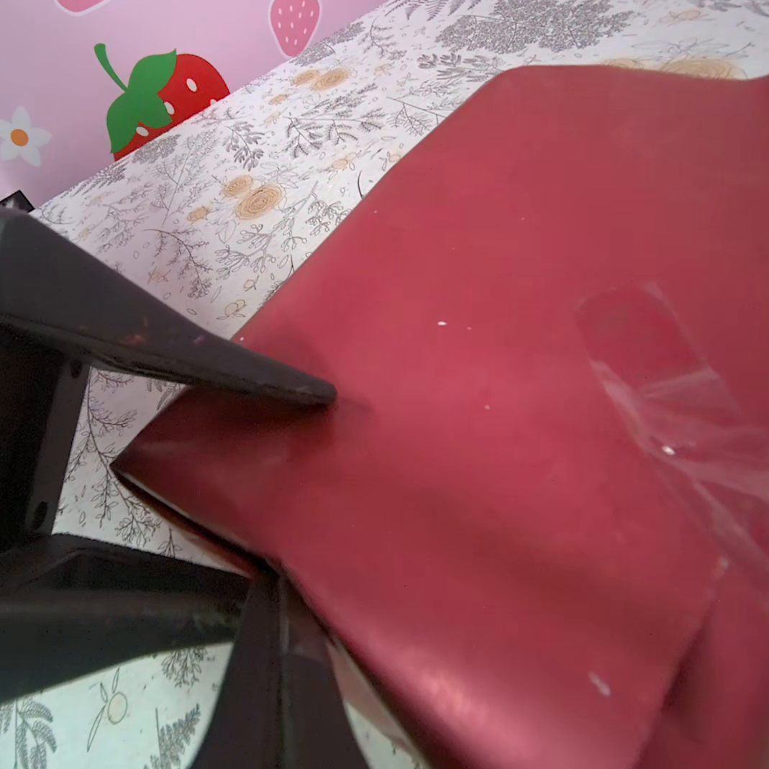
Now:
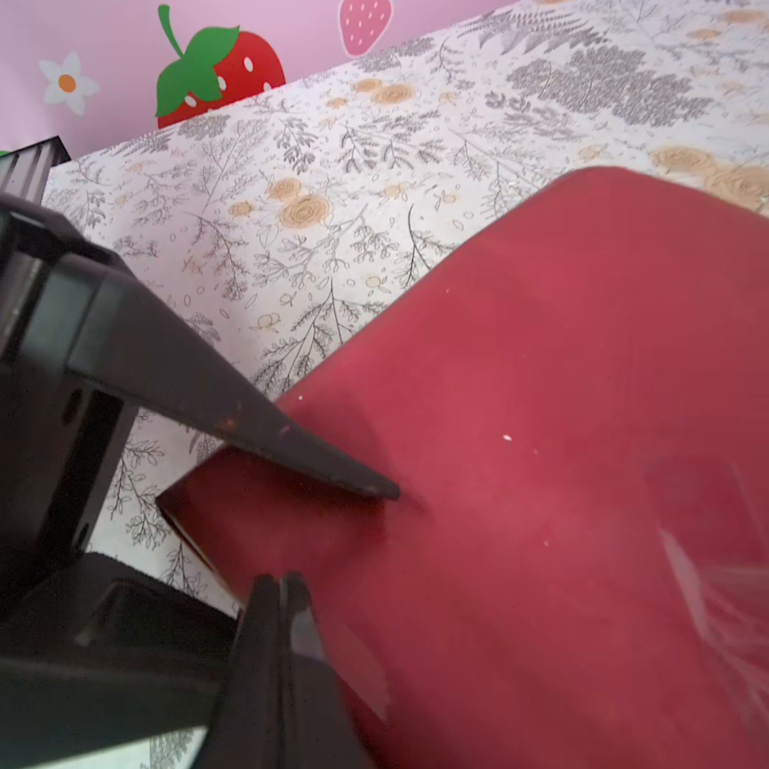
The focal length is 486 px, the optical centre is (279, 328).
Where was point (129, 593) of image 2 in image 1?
[93, 558]
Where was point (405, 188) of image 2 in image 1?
[352, 159]
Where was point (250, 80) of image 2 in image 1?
[196, 99]
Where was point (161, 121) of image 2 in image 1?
[116, 155]
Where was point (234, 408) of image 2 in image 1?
[141, 324]
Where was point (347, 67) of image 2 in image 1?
[284, 66]
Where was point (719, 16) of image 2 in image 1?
out of view
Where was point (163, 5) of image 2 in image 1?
[98, 44]
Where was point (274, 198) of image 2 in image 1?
[228, 196]
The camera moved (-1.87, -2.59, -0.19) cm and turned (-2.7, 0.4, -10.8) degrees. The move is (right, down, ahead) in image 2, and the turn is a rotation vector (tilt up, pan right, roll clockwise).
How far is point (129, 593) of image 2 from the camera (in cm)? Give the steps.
In image 1: (93, 558)
Lens distortion: small, but non-square pixels can throw off triangulation
Estimated depth ≈ 12.5 cm
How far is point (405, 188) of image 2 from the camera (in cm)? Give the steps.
In image 1: (352, 159)
Lens distortion: small, but non-square pixels can throw off triangulation
Estimated depth ≈ 35.3 cm
